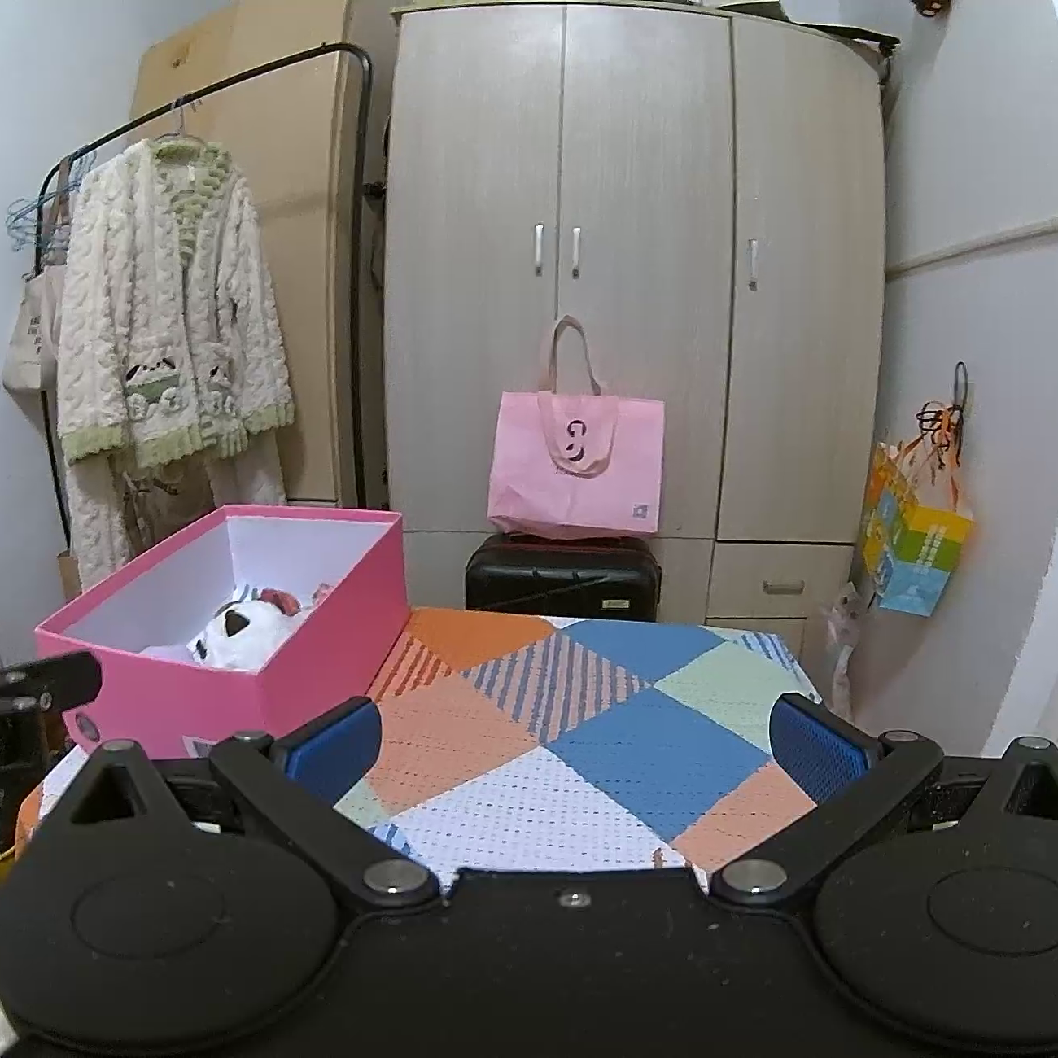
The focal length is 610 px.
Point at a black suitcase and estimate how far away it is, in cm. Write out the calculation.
Position in the image: (564, 582)
Endpoints: (465, 570), (661, 581)
Size in the image = sqrt((661 - 465)^2 + (581 - 570)^2) = 196 px
Physical size ≈ 35.3 cm
Depth = focal length * physical size / size in the image = 610 * 35.3 / 196 = 109.9 cm
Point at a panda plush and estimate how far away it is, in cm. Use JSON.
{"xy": [238, 634], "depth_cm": 36.8}
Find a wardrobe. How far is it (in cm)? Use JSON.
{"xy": [631, 286], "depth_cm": 108.8}
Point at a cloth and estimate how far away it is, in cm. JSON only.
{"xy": [584, 715], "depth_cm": 44.9}
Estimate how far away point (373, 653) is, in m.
0.475
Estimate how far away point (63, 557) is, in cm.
112.9
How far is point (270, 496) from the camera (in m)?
1.296
